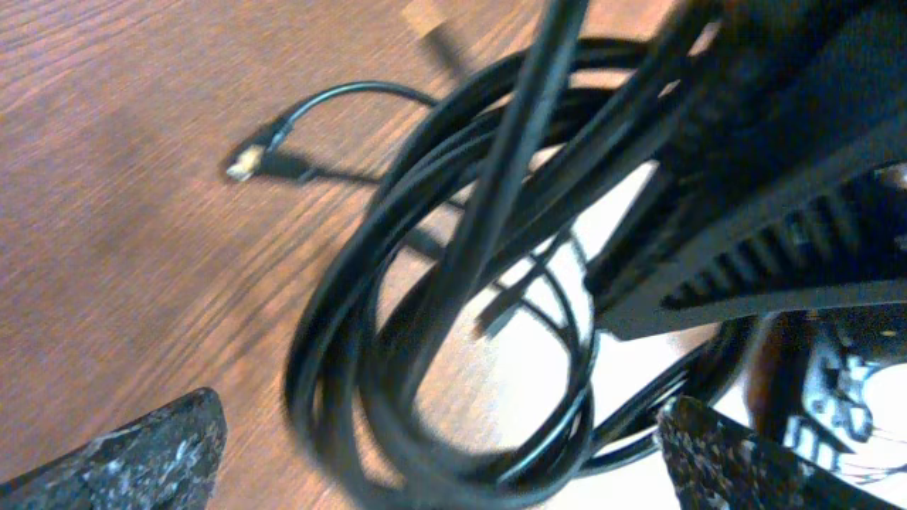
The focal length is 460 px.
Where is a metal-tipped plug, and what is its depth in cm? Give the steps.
Location: (244, 169)
Edges: (234, 179), (261, 146)
Apparent span = √((261 - 234)² + (179 - 146)²) = 43 px
Actual span ≈ 2.4 cm
Depth = focal length · actual span / apparent span = 460 · 2.4 / 43 = 25.7 cm
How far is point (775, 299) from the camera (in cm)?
9.9
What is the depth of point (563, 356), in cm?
29.9
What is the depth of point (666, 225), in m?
0.094
